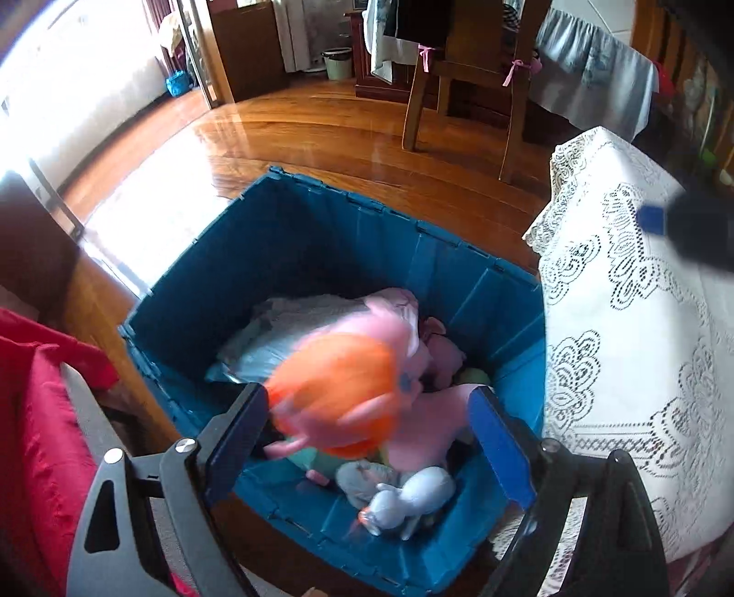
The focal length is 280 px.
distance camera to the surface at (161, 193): 102 cm
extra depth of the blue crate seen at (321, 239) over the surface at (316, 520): 27 cm
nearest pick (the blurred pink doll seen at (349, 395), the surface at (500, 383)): the blurred pink doll seen at (349, 395)
